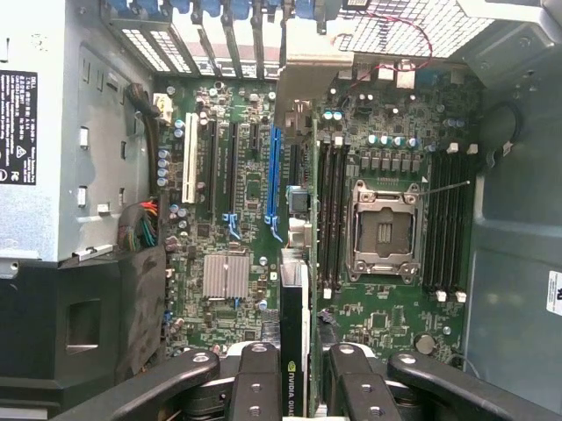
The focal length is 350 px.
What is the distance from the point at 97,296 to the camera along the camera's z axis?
220mm

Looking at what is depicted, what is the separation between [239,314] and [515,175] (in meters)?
0.287

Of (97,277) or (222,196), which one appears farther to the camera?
(222,196)

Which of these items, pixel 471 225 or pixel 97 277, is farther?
pixel 471 225

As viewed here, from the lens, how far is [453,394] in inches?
3.33

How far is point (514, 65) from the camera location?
10.37 inches

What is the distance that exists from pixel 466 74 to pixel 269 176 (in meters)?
0.214

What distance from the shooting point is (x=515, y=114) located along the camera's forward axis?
294 mm

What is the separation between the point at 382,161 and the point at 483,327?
18.7 centimetres

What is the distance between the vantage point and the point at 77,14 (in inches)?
8.16

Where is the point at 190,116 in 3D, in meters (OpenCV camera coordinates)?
(-0.086, -0.094, 0.330)

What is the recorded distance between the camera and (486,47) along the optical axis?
0.885 feet

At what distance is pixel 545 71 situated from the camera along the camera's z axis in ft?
0.833

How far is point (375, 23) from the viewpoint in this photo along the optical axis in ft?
0.814

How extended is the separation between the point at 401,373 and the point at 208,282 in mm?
271

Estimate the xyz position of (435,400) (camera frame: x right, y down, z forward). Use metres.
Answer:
(0.042, 0.050, 0.092)
